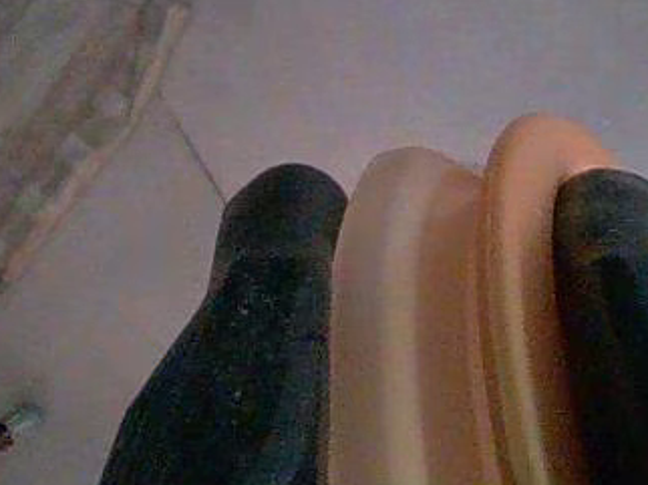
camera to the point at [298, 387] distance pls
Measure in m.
Roughly 0.064 m.

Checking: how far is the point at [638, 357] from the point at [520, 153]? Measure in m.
roughly 0.037 m

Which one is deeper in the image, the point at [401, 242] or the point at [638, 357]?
It would be the point at [401, 242].

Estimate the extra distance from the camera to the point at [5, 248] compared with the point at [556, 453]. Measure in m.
Around 0.652 m deeper.

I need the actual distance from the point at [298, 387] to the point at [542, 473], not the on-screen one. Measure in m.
About 0.020 m.

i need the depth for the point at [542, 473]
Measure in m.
I'd estimate 0.065 m.

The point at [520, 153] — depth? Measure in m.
Roughly 0.095 m from the viewpoint.

